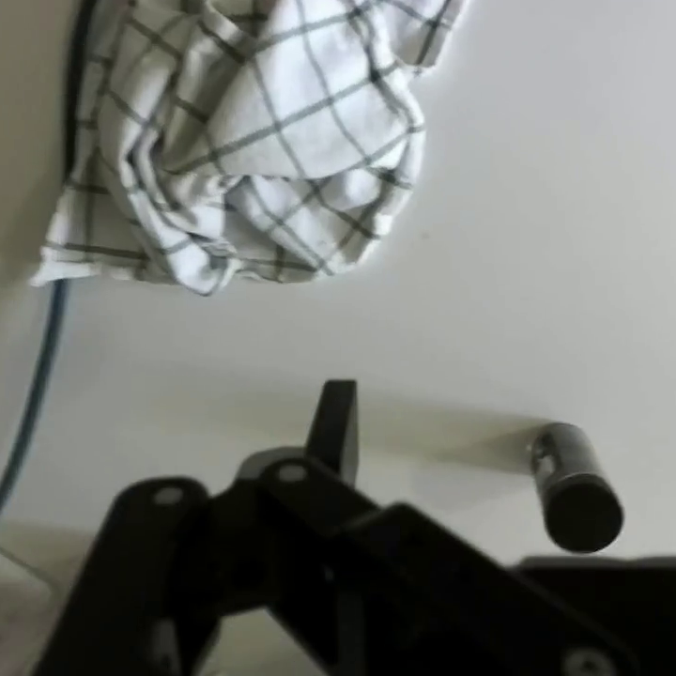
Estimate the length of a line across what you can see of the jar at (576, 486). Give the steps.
Physical size ≈ 3.9 cm
Opposite edges: (538, 495), (606, 479)
Size in the image = √((606 − 538)² + (495 − 479)²) = 70 px
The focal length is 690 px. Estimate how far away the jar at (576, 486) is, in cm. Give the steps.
Depth = focal length × physical size ÷ size in the image = 690 × 3.9 ÷ 70 = 38.4 cm
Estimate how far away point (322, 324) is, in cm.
45.9
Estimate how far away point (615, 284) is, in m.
0.44
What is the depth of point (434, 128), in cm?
42.0
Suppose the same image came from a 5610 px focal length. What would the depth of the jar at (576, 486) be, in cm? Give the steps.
Depth = focal length × physical size ÷ size in the image = 5610 × 3.9 ÷ 70 = 312.6 cm
